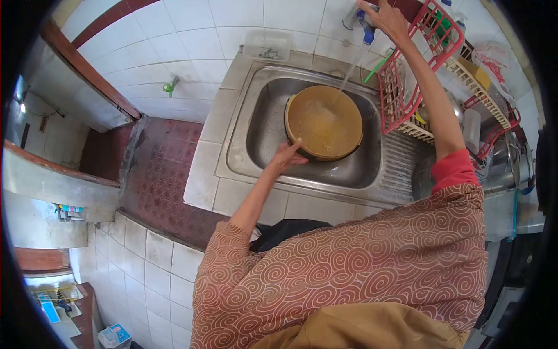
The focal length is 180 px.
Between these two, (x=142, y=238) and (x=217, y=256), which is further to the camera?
(x=142, y=238)

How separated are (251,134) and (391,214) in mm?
459

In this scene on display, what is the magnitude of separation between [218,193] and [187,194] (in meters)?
0.099

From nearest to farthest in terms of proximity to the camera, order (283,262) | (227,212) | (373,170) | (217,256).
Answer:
(283,262)
(217,256)
(227,212)
(373,170)

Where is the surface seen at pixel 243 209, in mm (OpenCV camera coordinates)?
(-73, 84, 372)

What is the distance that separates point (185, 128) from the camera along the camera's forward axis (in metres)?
1.520

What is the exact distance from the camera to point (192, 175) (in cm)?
48.9

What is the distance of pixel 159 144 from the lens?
1.499 m

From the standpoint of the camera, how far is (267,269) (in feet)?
0.785

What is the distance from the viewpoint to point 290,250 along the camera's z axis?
273 mm

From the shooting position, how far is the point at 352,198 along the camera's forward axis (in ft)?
1.581

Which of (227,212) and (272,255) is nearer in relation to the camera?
(272,255)

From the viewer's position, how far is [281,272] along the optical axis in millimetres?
236

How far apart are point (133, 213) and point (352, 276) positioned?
1918mm

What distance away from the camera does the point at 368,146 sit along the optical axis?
0.611 metres

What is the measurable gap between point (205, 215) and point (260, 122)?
996mm

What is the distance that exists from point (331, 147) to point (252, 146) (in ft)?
0.915

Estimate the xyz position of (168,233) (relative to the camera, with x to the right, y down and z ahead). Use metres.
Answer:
(-0.972, 0.567, 1.317)

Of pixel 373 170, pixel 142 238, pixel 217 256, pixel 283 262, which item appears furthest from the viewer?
pixel 142 238

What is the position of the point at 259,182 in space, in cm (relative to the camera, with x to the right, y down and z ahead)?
(-4.0, 3.0, 40.9)

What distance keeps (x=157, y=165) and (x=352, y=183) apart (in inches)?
64.84

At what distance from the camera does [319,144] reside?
2.046ft

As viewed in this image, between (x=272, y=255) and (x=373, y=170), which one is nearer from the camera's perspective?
(x=272, y=255)
